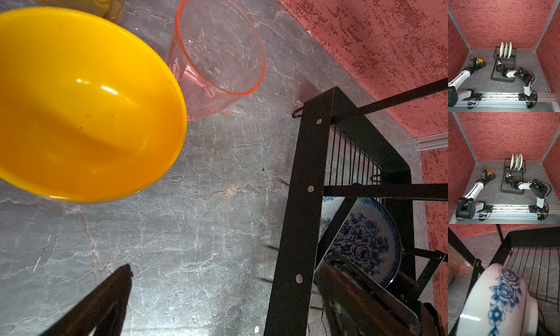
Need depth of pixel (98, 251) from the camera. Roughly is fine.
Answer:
17 centimetres.
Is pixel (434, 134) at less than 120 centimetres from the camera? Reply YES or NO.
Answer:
YES.
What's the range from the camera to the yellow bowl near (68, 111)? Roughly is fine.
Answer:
15 centimetres.
